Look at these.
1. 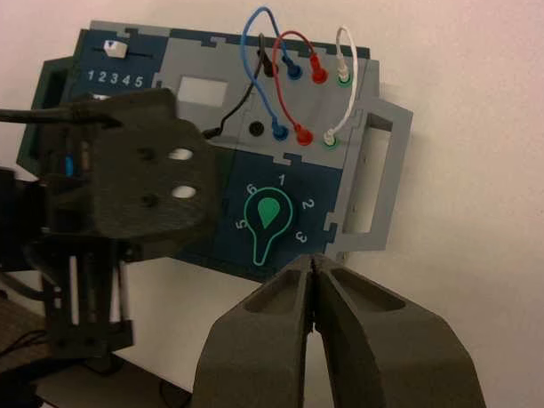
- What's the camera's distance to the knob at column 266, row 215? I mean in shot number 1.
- About 30.9 cm
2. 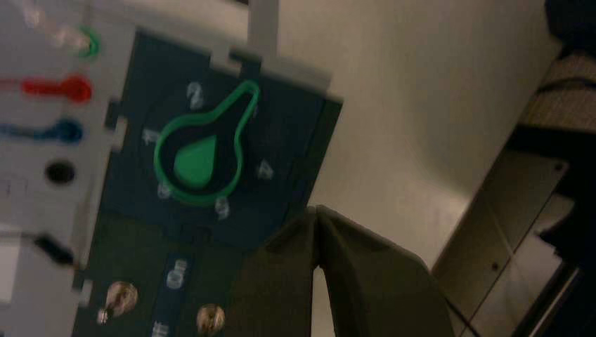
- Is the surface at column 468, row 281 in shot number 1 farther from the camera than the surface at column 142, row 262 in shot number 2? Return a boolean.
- True
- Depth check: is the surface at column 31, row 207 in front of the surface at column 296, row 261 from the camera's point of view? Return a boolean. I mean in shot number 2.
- False
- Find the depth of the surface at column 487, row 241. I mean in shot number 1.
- About 35.4 cm
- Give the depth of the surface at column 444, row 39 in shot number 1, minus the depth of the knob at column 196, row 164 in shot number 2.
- 24.1 cm
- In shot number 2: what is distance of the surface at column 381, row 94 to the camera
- About 25.2 cm
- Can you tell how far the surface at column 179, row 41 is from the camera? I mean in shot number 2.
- About 15.3 cm
